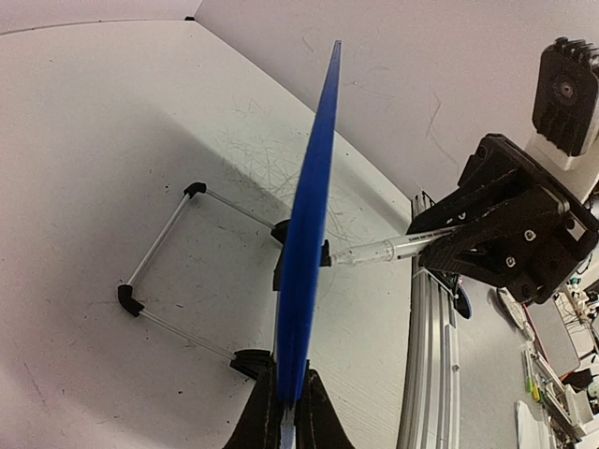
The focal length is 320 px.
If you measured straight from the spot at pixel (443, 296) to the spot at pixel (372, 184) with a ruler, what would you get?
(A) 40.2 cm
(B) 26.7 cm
(B) 26.7 cm
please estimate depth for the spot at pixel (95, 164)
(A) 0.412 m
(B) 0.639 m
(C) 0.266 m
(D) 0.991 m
(C) 0.266 m
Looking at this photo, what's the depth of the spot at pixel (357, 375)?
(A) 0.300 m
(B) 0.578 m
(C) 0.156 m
(A) 0.300 m
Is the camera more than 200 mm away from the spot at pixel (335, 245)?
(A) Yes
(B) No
(A) Yes
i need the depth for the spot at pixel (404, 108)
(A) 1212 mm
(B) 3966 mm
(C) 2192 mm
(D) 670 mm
(D) 670 mm
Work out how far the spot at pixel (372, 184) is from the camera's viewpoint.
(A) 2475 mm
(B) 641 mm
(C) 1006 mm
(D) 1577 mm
(B) 641 mm
